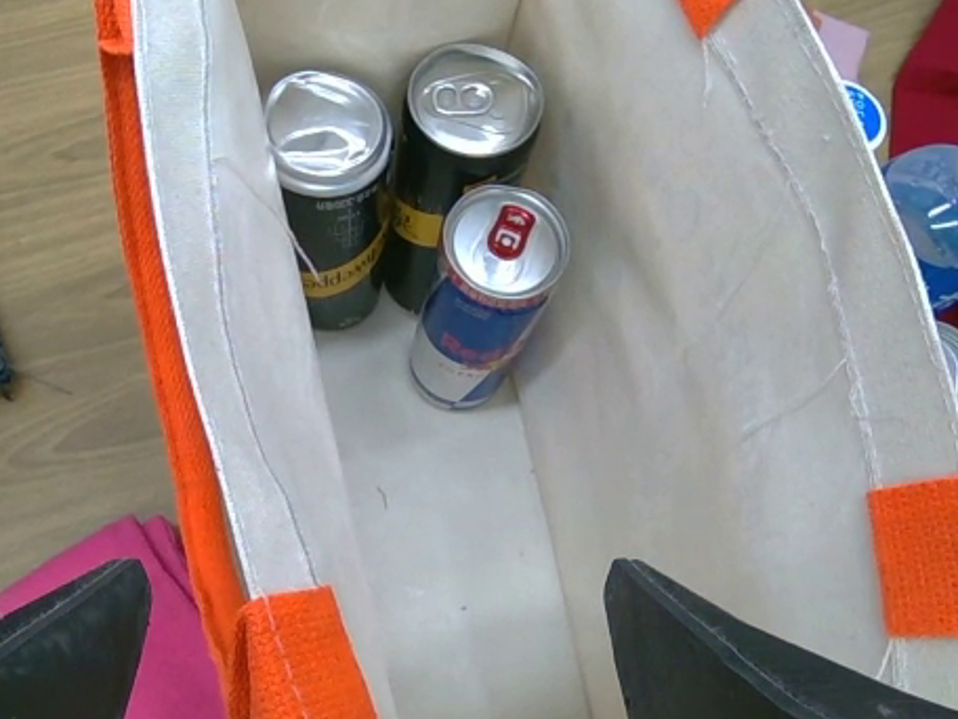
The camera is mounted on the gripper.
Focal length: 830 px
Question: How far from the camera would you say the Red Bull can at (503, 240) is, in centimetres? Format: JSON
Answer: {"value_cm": 33}

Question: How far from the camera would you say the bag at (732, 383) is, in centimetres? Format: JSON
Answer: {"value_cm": 27}

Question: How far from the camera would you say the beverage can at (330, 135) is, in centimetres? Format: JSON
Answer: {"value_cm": 31}

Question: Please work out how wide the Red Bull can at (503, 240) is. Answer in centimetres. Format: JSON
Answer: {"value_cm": 4}

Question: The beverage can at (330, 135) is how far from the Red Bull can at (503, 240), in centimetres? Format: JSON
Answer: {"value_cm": 8}

